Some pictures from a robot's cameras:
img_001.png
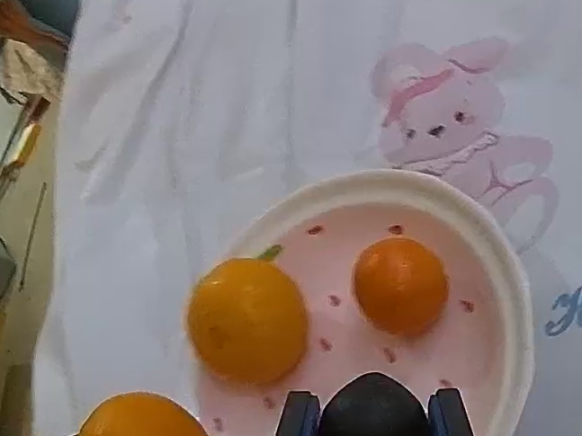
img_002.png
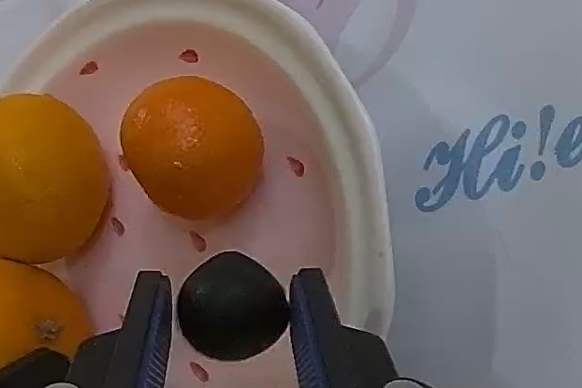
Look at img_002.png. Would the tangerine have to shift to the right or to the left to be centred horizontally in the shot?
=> right
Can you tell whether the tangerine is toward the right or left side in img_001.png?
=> right
